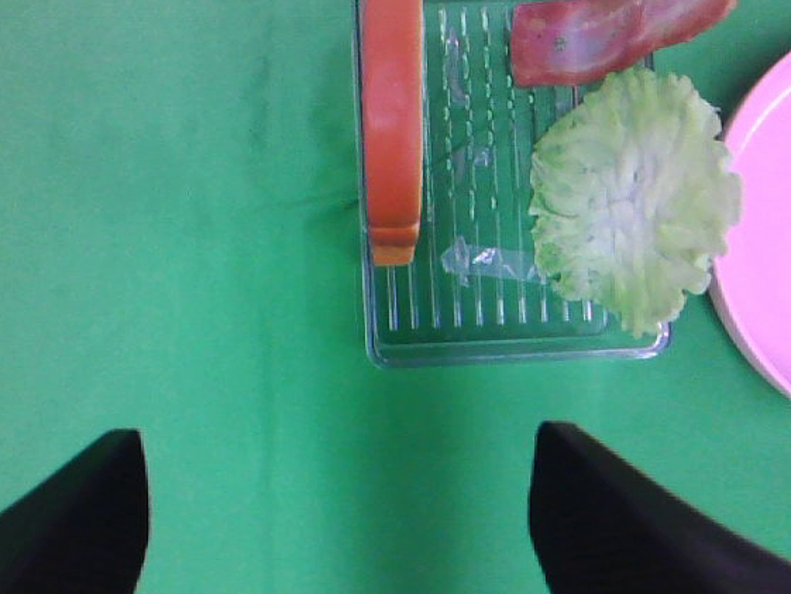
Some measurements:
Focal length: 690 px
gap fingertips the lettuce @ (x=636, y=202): 255 millimetres
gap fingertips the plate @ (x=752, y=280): 312 millimetres
